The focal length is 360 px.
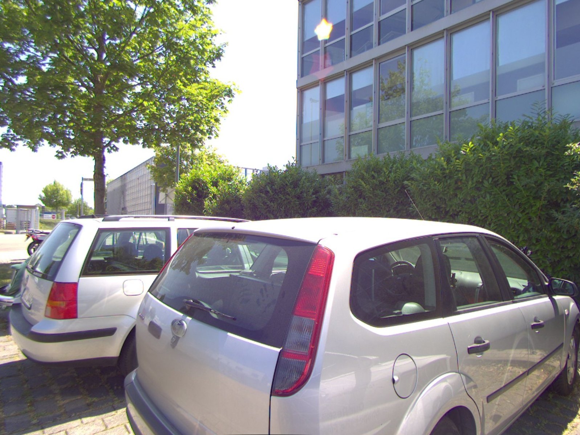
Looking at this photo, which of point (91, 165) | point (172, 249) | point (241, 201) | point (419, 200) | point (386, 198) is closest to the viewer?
point (172, 249)

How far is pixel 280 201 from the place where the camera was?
31.9 feet

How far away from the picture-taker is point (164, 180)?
1829 centimetres

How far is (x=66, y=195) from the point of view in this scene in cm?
7446

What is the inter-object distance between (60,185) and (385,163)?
83.7 metres

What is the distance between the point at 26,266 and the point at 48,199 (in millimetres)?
84682

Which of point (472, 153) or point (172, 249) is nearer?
point (172, 249)

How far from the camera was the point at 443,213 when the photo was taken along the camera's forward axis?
6.94 metres

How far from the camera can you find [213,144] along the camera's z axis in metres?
20.8

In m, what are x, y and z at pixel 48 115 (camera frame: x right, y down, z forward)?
(-5.51, -2.24, 7.86)

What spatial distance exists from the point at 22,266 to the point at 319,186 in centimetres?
811

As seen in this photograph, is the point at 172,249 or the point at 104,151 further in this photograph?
the point at 104,151

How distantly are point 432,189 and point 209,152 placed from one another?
15434 millimetres

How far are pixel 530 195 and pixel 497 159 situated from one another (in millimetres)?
722

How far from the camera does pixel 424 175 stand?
7.02 metres

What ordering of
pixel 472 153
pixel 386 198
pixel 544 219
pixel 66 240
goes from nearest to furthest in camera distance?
1. pixel 66 240
2. pixel 544 219
3. pixel 472 153
4. pixel 386 198

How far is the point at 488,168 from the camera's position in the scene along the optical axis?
611 cm

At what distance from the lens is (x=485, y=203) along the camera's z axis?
604 cm

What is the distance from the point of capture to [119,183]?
5847 cm

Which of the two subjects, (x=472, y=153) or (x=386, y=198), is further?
(x=386, y=198)

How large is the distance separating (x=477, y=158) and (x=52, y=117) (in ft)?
28.7

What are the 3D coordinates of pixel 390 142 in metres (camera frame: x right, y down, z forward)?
(3.32, -2.41, 12.10)

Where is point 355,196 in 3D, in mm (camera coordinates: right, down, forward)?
(1591, -501, 8835)
